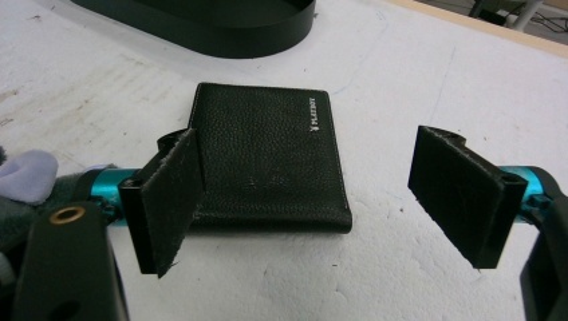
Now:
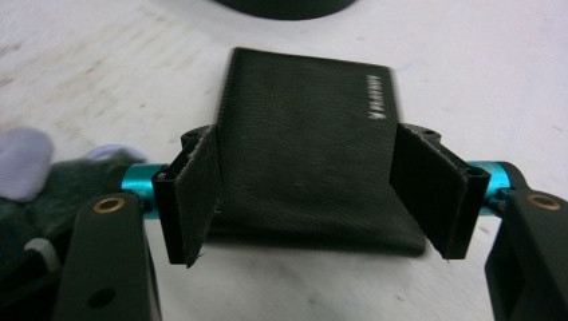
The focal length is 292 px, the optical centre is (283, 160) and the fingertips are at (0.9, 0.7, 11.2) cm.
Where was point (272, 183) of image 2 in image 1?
[231, 184]
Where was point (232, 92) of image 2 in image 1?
[198, 118]
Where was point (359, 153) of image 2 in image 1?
[300, 157]
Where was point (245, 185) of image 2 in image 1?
[210, 186]
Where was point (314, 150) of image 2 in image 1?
[263, 157]
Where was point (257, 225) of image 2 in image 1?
[220, 215]
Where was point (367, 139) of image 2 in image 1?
[306, 147]
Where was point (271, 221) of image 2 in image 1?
[230, 211]
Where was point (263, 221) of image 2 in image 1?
[224, 212]
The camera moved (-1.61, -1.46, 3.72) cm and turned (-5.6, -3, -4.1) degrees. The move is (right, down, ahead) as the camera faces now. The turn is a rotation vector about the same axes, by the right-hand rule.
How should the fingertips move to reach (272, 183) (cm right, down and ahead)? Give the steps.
Match in image 1: (231, 184)
Lens distortion: small
Corrected for the turn = (231, 184) rotated by (5.6, 3, 4.1) degrees = (246, 152)
Shift in y = 152 - 183 = -31 px
Pixels from centre = 152 - 160 = -8 px
Depth = (focal length * move down - pixels from centre * move ahead) / shift = (292 * (-1.46) - (-8) * 3.72) / (-31) = (-426.32 - (-29.76)) / (-31) = -396.56 / (-31) = 12.8 cm
Right of the camera = (x - centre x) * depth / focal length = (272 - 283) * 12.8 / 292 = -0.5 cm
Down from the camera = (y - centre y) * depth / focal length = (183 - 160) * 12.8 / 292 = 1.0 cm
From the fingertips = (right, down, depth) - fingertips = (-0.5, 1.0, 12.8) - (0.9, 0.7, 11.2) = (-1.4, 0.3, 1.6) cm
Between the fingers? maybe
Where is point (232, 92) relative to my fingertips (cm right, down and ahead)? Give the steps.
Match in image 1: (198, 118)
Lens distortion: small
Corrected for the turn = (198, 118) rotated by (5.6, 3, 4.1) degrees = (217, 84)
Shift in x = 217 - 232 = -15 px
Pixels from centre = 217 - 283 = -66 px
Depth = (focal length * move right - pixels from centre * move ahead) / shift = (292 * (-1.61) - (-66) * 3.72) / (-15) = (-470.12 - (-245.52)) / (-15) = -224.6 / (-15) = 15.0 cm
Right of the camera = (x - centre x) * depth / focal length = (232 - 283) * 15.0 / 292 = -2.6 cm
Down from the camera = (y - centre y) * depth / focal length = (92 - 160) * 15.0 / 292 = -3.5 cm
From the fingertips = (right, down, depth) - fingertips = (-2.6, -3.5, 15.0) - (0.9, 0.7, 11.2) = (-3.5, -4.2, 3.8) cm
Between the fingers? no
